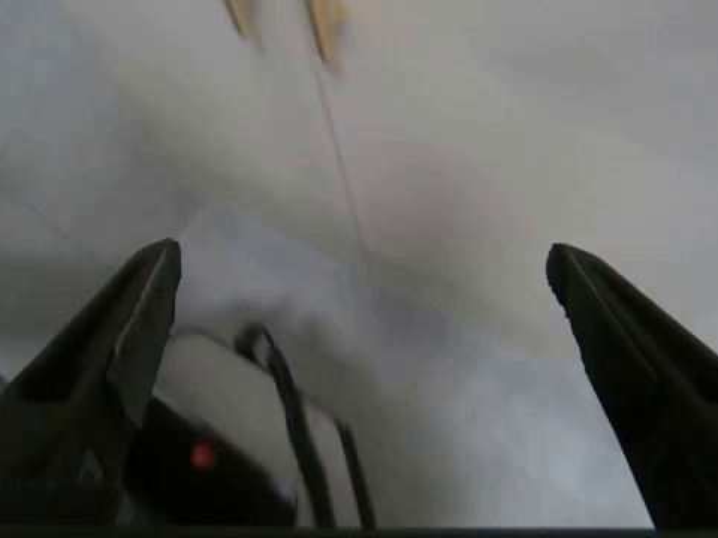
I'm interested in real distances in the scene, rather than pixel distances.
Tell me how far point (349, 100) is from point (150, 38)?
0.813 feet

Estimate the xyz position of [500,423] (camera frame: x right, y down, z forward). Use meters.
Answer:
(0.211, 0.233, 0.750)

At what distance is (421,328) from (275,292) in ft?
0.90

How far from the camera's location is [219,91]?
0.51 metres

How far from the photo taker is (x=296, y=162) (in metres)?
0.56

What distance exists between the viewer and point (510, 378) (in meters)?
0.77

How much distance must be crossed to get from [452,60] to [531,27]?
57 millimetres

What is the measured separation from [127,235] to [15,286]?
0.20 meters

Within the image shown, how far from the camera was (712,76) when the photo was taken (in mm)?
233

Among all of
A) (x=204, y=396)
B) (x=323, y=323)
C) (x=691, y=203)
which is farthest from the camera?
(x=323, y=323)

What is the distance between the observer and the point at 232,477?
1.821 feet

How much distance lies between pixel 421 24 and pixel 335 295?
2.039 feet

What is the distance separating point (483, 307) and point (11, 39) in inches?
25.93

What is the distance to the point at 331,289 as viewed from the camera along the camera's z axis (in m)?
0.89

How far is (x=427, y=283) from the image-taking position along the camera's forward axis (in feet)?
2.18

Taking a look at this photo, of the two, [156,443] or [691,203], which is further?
[156,443]

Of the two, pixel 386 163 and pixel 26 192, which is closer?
pixel 386 163

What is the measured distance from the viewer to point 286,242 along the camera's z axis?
940mm

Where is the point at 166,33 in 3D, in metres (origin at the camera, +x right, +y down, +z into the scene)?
(-0.187, -0.229, 0.465)

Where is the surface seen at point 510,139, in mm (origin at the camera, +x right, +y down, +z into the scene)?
(103, -88, 340)

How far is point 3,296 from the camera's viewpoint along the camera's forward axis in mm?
748

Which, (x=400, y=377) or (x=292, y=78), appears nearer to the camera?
(x=292, y=78)

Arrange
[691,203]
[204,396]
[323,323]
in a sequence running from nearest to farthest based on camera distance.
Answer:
[691,203] → [204,396] → [323,323]
